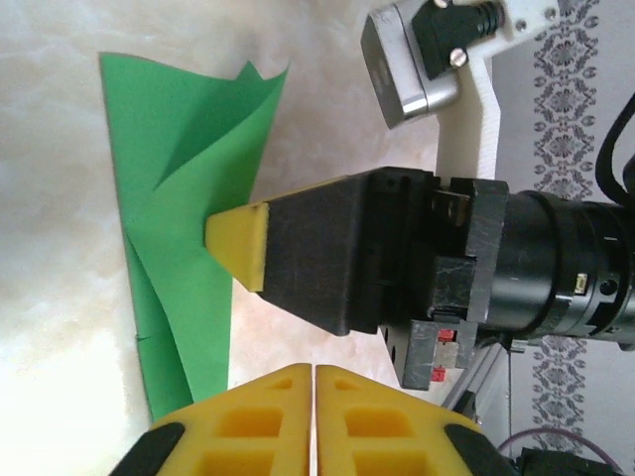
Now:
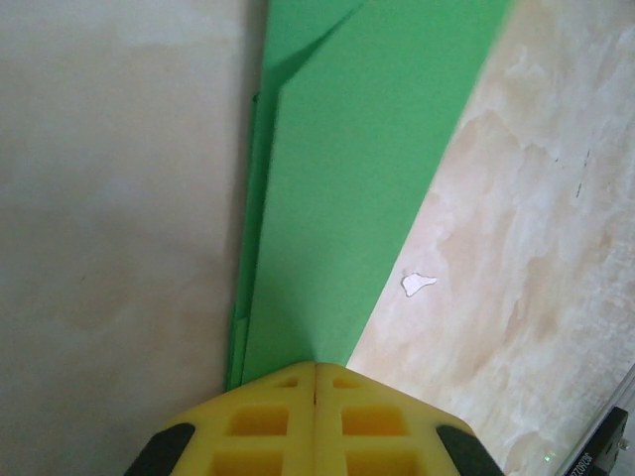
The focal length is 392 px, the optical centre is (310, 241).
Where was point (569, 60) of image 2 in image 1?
[351, 149]
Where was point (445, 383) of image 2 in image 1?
[305, 342]
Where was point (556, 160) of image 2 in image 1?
hidden
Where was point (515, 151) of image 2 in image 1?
hidden
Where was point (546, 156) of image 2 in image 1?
hidden
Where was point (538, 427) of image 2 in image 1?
hidden
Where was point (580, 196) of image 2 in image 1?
hidden
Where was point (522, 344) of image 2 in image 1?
hidden
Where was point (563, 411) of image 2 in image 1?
hidden
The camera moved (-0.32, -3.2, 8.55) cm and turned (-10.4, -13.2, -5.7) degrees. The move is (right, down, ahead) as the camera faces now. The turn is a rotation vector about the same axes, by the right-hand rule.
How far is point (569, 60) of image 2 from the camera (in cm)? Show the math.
Match in image 1: (351, 149)
Lens distortion: small
Without the rotation = (351, 149) rotated by (10.4, 13.2, 5.7) degrees = (466, 72)
Shift in x = 466 - 569 = -103 px
Pixels from centre = 466 - 310 = 156 px
Depth = (focal length × move right - pixels from centre × move ahead) / shift = (392 × (-0.32) - 156 × 8.55) / (-103) = (-125.44 - 1333.8) / (-103) = -1459.24 / (-103) = 14.2 cm
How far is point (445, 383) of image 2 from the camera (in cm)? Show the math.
Match in image 1: (305, 342)
Lens distortion: small
Without the rotation = (305, 342) rotated by (10.4, 13.2, 5.7) degrees = (389, 273)
Shift in y = 273 - 383 = -110 px
Pixels from centre = 273 - 241 = 32 px
Depth = (focal length × move down - pixels from centre × move ahead) / shift = (392 × (-3.2) - 32 × 8.55) / (-110) = (-1254.4 - 273.6) / (-110) = -1528 / (-110) = 13.9 cm
